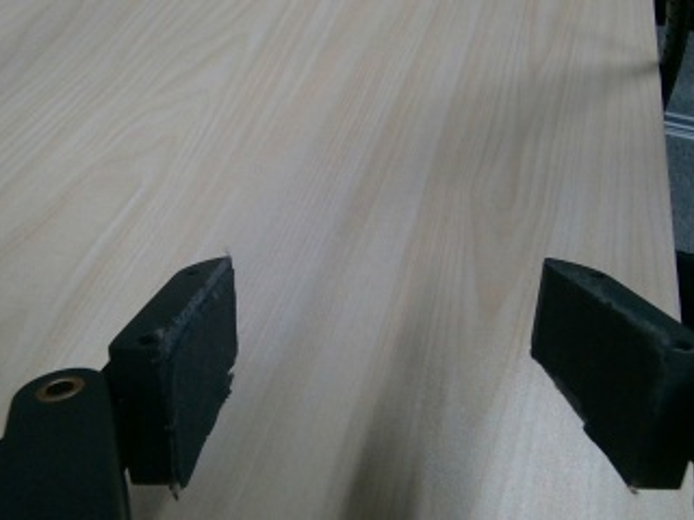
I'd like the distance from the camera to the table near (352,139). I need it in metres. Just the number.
0.232

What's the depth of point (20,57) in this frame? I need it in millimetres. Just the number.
270

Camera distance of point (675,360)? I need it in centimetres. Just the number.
6.8

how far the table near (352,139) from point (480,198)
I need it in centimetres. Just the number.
6.8

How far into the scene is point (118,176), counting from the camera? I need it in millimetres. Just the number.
218

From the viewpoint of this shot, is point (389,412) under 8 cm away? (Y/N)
N

